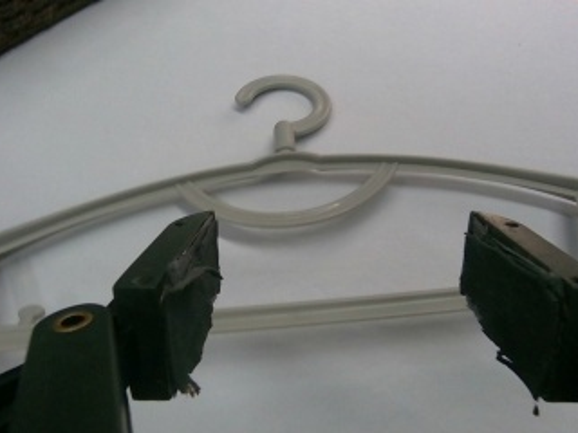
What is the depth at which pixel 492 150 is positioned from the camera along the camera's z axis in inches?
9.25

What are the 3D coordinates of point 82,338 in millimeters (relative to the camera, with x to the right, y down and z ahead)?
(-33, 20, 64)

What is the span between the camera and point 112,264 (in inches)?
8.25

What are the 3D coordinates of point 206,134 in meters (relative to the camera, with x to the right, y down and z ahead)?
(-0.053, -0.054, 0.259)

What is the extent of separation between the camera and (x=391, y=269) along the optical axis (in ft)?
0.643

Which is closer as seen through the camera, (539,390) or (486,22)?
(539,390)

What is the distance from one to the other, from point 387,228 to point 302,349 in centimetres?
7.8

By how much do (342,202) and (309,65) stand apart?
0.131 meters

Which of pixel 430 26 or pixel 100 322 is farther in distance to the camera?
pixel 430 26

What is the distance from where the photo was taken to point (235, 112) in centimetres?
26.9

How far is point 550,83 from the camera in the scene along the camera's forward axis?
267mm

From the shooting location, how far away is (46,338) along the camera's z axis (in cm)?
6.5

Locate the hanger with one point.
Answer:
(304, 188)

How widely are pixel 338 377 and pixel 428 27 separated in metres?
0.282

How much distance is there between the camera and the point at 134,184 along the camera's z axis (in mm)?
239

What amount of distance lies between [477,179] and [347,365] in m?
0.132

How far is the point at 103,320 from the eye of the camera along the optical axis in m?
0.068
